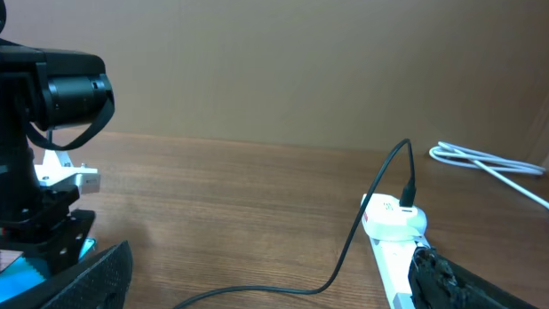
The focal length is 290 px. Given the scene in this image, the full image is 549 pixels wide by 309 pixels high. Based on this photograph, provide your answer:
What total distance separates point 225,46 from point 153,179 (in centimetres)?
28.7

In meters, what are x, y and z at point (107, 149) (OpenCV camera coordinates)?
(-0.333, -0.010, 0.569)

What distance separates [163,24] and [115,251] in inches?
22.30

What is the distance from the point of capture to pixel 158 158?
55.1cm

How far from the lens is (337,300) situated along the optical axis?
0.29 m

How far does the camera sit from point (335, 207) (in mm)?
440

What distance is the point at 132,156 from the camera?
54.8cm

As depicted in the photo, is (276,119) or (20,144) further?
(276,119)

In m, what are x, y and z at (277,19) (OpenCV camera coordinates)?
(0.006, -0.252, 0.536)

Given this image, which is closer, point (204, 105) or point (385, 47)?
point (385, 47)

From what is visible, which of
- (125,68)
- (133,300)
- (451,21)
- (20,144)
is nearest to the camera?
(20,144)

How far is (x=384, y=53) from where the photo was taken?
555 millimetres

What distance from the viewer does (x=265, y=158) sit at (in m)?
0.58

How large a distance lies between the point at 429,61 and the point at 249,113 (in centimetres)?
37.2

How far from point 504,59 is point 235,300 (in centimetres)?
63.7

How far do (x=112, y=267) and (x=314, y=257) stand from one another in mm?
292

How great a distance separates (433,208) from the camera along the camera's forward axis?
1.490 feet

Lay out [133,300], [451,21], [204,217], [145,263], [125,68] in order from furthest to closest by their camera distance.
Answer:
[125,68] → [451,21] → [204,217] → [145,263] → [133,300]

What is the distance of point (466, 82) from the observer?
57.2cm

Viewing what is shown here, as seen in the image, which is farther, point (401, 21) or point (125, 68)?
point (125, 68)

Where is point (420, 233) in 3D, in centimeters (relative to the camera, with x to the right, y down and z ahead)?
(17.0, 9.2, 33.6)

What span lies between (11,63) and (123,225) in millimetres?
233

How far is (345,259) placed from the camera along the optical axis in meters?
0.34
